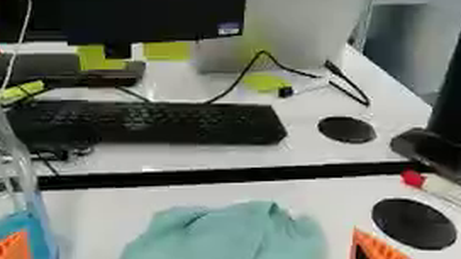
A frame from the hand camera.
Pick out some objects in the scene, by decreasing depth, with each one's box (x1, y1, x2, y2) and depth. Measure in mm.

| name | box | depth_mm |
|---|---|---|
| yellow sticky note | [242, 73, 290, 93] | 816 |
| yellow sticky note | [144, 42, 190, 61] | 677 |
| yellow sticky note | [76, 44, 127, 71] | 645 |
| black keyboard | [8, 100, 286, 146] | 615 |

